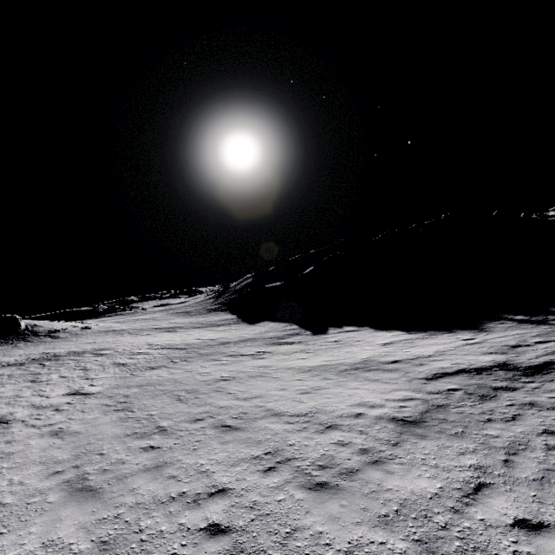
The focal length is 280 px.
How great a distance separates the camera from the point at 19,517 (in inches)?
240

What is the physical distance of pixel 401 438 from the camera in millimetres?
8242

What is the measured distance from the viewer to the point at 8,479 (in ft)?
24.5

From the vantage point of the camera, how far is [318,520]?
18.1 ft

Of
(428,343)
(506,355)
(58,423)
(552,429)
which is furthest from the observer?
(428,343)

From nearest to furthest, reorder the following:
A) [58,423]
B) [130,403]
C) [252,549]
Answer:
[252,549], [58,423], [130,403]

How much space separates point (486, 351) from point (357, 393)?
27.3 feet

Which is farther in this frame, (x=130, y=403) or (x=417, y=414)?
(x=130, y=403)

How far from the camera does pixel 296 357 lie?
1869 centimetres

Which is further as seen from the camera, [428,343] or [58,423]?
[428,343]

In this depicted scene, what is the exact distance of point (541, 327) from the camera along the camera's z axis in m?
16.8

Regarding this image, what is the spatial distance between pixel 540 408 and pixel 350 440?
21.3ft

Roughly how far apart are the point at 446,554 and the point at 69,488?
8384mm

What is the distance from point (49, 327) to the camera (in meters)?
40.0

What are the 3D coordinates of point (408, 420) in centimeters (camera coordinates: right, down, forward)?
(438, 475, 924)

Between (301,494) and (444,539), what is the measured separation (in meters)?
2.78

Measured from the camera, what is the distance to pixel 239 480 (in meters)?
6.86

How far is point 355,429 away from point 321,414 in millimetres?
1573

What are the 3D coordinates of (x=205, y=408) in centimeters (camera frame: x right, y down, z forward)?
(-292, 536, 1132)

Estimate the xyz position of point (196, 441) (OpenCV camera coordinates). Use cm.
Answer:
(-257, 521, 880)

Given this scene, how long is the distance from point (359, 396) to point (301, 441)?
4.09m

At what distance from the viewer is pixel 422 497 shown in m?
5.95

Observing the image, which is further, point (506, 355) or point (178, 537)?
point (506, 355)
